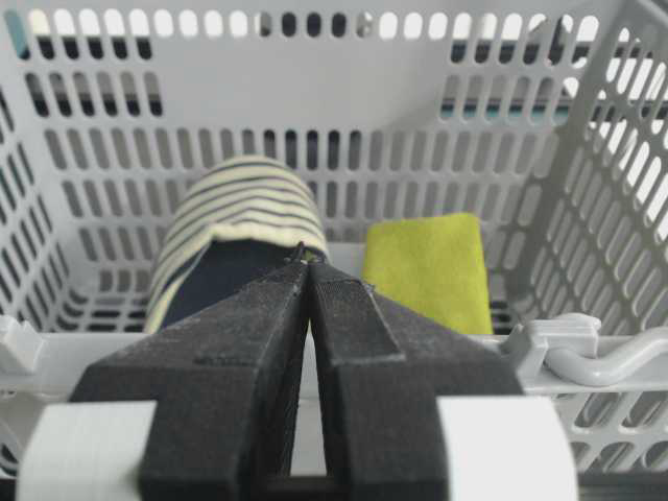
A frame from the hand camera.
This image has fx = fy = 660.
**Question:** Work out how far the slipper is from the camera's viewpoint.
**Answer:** 40 centimeters

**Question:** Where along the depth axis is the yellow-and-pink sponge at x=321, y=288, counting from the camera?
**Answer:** not in this picture

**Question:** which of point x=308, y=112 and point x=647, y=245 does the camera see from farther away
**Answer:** point x=308, y=112

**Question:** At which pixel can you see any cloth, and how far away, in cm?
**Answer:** x=430, y=269, 43 centimeters

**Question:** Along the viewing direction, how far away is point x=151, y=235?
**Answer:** 54 centimeters

